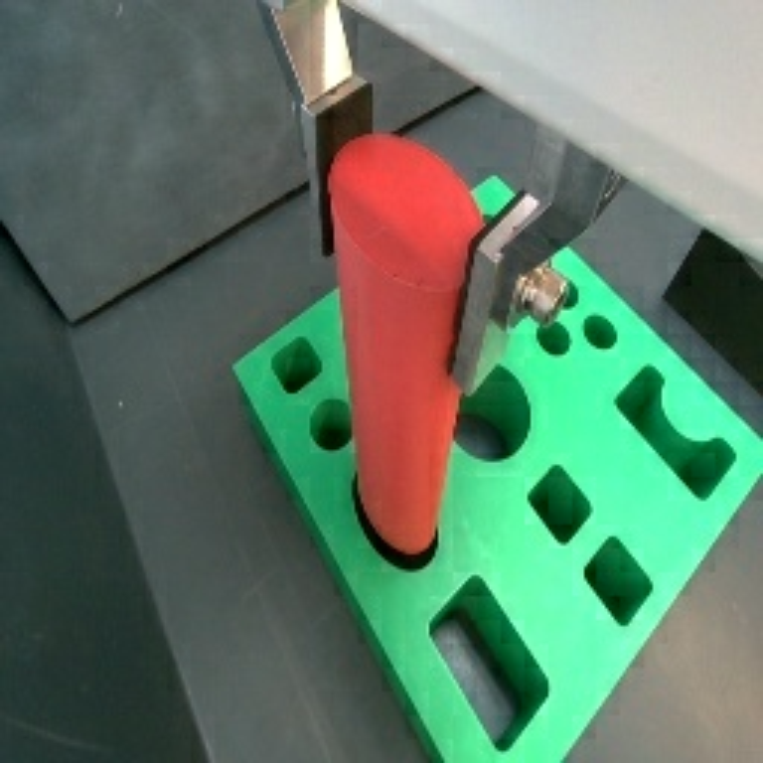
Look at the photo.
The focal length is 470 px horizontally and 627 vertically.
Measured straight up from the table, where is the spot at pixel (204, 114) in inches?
2.2
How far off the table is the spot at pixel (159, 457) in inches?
0.0
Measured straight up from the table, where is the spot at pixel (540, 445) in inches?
1.9
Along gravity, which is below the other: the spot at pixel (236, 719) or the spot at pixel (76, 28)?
spot at pixel (236, 719)
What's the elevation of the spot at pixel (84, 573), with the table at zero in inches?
1.9
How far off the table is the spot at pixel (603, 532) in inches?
1.9
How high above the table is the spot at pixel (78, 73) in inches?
4.0
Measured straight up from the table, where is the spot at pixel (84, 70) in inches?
4.0
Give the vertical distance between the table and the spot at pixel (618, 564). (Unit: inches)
1.3
